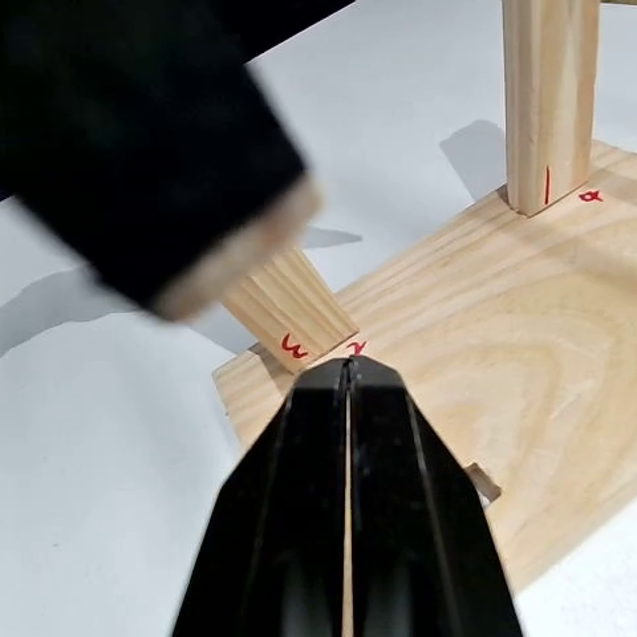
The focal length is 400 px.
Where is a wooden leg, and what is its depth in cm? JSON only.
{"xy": [551, 39], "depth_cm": 15.8}
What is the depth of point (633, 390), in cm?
14.1
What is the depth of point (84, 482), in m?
0.205
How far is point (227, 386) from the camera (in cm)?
20.7
